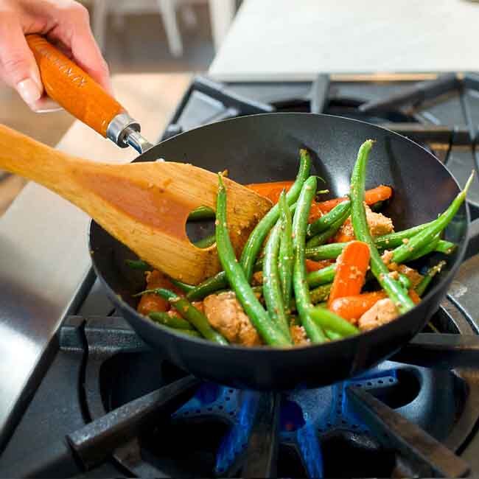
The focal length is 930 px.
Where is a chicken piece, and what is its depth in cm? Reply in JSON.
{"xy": [373, 223], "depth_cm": 63.8}
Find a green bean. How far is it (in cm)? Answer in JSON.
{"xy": [366, 236], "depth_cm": 62.0}
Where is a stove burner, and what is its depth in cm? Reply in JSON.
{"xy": [240, 418], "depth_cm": 58.1}
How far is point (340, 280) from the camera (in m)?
0.585
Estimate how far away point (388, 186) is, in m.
0.670
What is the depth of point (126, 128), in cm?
65.4
